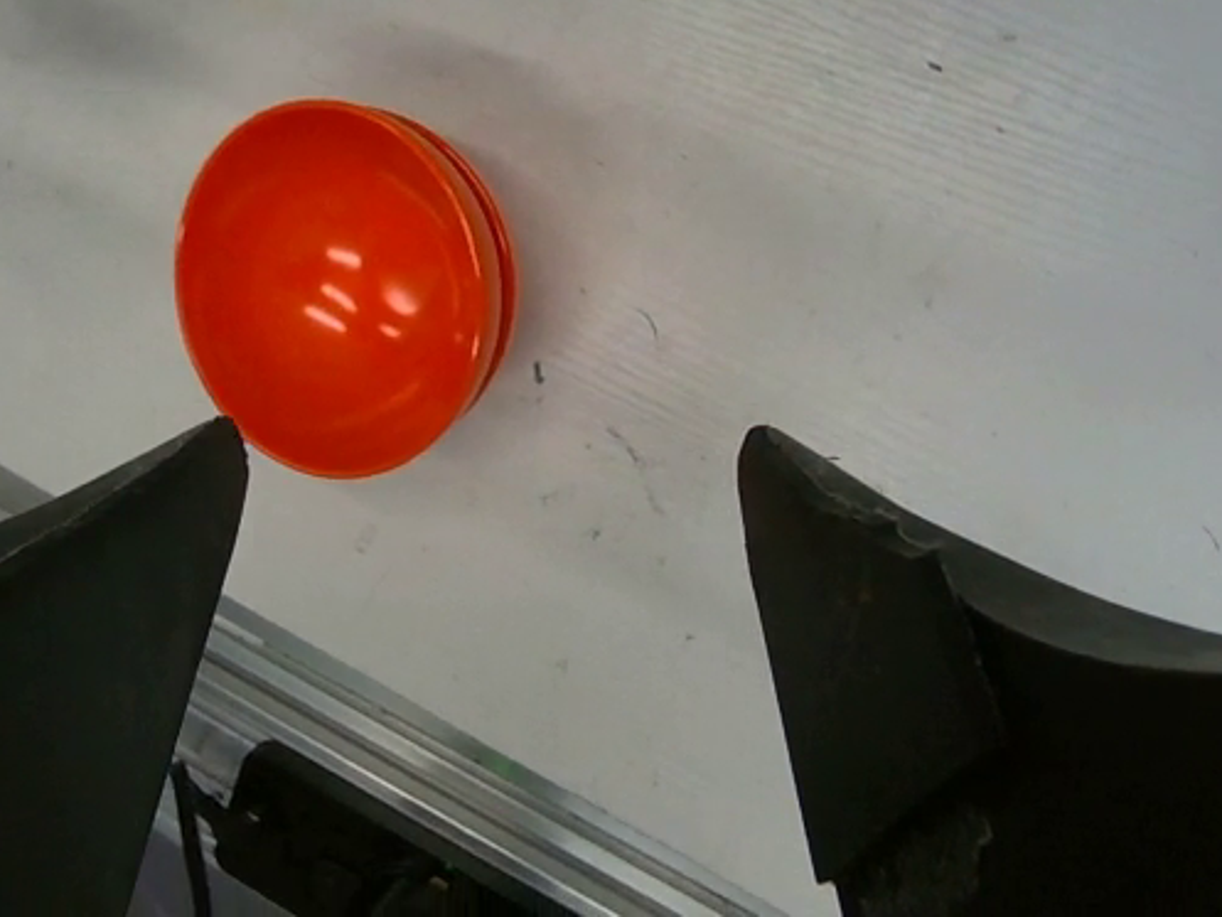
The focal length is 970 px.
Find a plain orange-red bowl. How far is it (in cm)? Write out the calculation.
Pixel: (345, 271)
Opposite edges: (211, 154), (467, 410)
Size in pixels = √((467 − 211)² + (410 − 154)²) = 362 px
True size ≈ 11.2 cm
Depth = focal length × true size / size in pixels = 970 × 11.2 / 362 = 30.0 cm
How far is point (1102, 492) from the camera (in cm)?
30.5
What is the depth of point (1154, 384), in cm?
29.5
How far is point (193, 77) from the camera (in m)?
0.373
